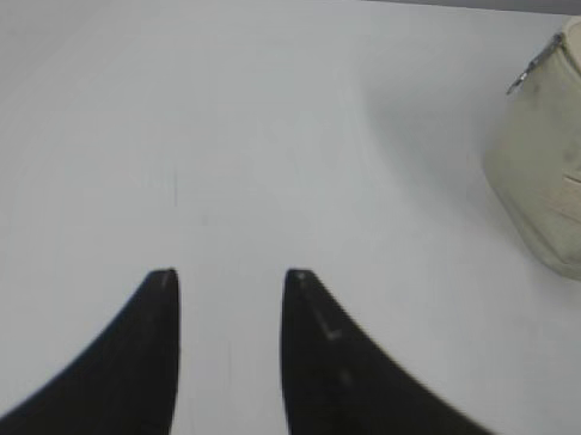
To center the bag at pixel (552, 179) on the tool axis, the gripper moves 22.3 cm to the right and 8.7 cm down.
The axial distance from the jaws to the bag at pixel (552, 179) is 27.2 cm.
